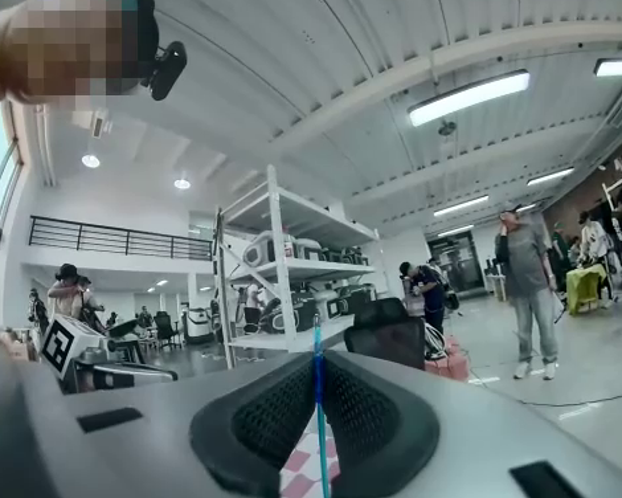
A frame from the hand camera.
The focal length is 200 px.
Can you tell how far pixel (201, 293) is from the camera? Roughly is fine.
The depth of pixel (201, 293) is 651 centimetres.

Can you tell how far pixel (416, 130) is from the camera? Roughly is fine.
The depth of pixel (416, 130) is 205 centimetres.

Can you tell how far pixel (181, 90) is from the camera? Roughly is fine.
The depth of pixel (181, 90) is 123 centimetres.

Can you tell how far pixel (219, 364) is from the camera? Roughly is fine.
The depth of pixel (219, 364) is 337 centimetres.

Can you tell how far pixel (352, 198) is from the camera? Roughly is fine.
The depth of pixel (352, 198) is 365 centimetres.

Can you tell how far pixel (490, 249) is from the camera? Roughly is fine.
The depth of pixel (490, 249) is 430 centimetres.

